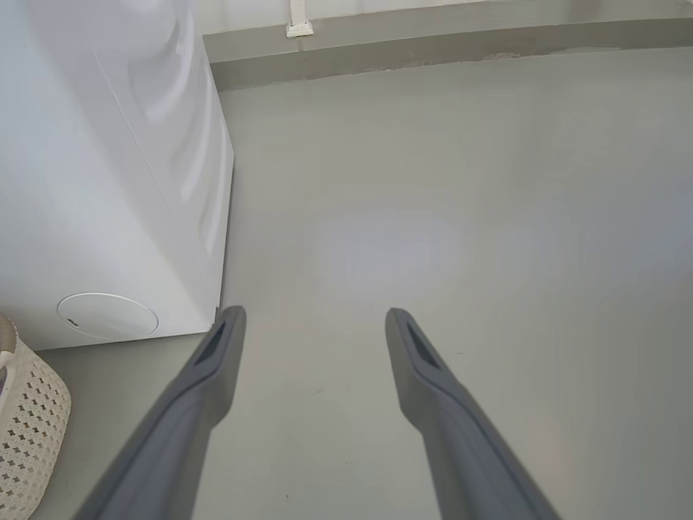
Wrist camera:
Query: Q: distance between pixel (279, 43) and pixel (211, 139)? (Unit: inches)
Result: 20 in
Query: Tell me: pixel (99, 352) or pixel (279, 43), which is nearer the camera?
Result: pixel (99, 352)
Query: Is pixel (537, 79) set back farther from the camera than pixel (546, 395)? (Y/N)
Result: Y
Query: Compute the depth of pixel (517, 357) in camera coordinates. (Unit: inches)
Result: 16 in
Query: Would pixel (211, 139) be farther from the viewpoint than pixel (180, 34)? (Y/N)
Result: Y
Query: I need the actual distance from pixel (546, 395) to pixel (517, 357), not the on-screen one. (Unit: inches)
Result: 2 in
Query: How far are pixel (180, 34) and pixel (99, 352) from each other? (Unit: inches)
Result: 16 in
